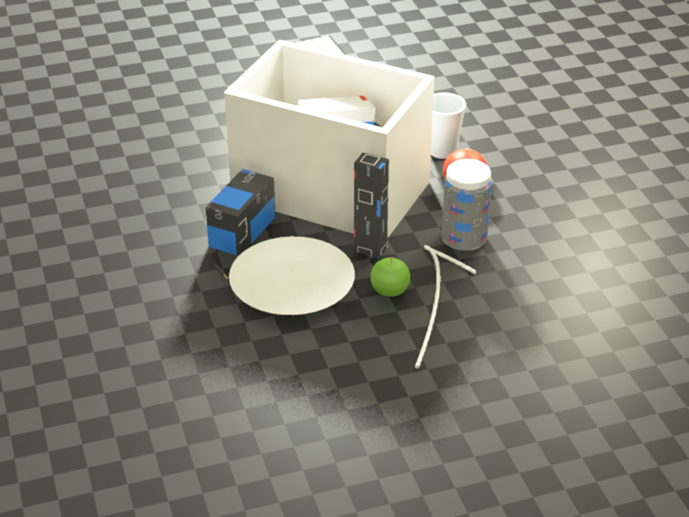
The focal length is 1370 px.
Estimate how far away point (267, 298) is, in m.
2.228
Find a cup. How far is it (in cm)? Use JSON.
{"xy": [446, 124], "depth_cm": 250.1}
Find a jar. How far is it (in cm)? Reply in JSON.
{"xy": [466, 205], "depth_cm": 226.8}
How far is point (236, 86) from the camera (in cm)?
233.5
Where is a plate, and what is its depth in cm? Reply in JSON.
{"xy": [291, 275], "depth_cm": 227.6}
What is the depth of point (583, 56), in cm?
285.8
